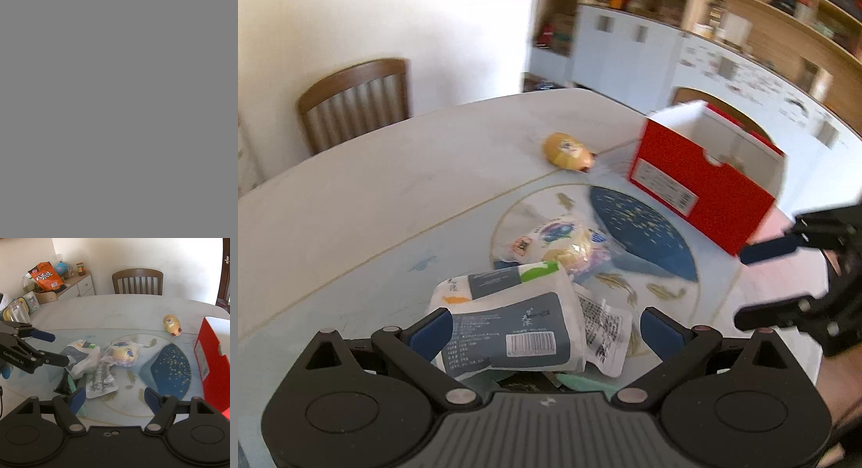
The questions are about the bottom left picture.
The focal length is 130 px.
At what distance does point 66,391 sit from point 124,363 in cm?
14.6

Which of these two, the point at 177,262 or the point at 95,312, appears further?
the point at 177,262

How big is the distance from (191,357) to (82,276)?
3.905ft

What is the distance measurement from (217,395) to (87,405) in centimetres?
26.0

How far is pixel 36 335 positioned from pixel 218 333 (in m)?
0.44

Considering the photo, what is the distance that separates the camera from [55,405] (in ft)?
0.25

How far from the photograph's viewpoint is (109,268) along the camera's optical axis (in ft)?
3.53

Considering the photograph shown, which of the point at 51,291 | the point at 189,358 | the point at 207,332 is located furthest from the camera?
the point at 51,291

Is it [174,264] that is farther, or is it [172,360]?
[174,264]

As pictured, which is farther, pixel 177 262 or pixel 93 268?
pixel 93 268

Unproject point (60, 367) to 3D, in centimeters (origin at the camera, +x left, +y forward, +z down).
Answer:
(15.0, 34.5, 4.0)

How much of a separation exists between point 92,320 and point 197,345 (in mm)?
377

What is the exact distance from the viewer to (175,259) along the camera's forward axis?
0.85m

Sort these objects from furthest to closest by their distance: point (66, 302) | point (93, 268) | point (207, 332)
point (93, 268) → point (66, 302) → point (207, 332)

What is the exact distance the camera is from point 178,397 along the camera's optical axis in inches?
9.56

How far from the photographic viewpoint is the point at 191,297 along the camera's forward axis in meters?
1.07

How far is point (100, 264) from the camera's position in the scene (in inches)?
41.68

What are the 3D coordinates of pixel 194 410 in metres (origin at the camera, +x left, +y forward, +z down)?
(-0.049, 0.064, 0.034)

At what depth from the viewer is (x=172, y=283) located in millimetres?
1037

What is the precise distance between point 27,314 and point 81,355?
15.62 inches

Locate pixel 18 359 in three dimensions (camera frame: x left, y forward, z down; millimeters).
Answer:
(117, 128, 7)

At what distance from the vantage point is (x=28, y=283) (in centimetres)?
70.9

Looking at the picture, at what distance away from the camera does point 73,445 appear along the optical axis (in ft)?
0.14
